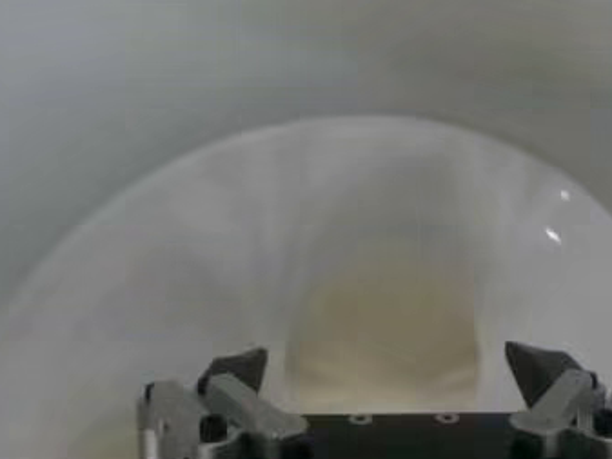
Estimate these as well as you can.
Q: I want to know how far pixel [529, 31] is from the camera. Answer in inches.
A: 10.2
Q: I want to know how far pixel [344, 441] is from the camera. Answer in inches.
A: 6.1
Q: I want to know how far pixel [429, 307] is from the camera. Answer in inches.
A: 9.8
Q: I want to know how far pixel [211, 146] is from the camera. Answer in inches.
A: 8.8
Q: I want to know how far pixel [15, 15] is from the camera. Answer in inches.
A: 9.1
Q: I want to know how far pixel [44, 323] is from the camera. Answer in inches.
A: 8.6
